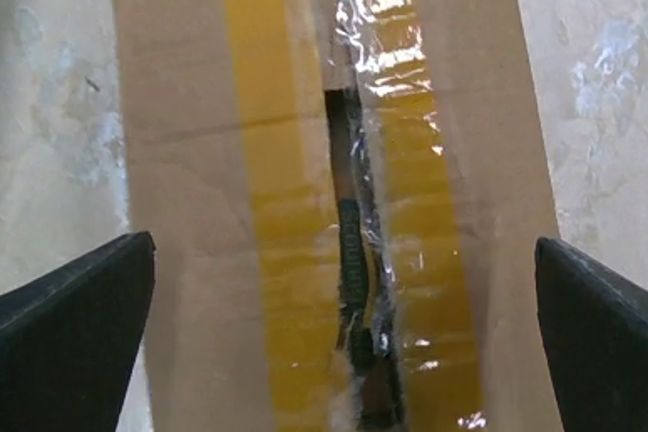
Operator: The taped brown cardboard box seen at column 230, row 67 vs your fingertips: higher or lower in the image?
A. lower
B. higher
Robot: B. higher
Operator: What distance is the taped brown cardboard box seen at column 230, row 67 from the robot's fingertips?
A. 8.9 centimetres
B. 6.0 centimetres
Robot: B. 6.0 centimetres
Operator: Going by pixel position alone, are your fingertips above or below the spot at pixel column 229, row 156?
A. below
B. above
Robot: A. below
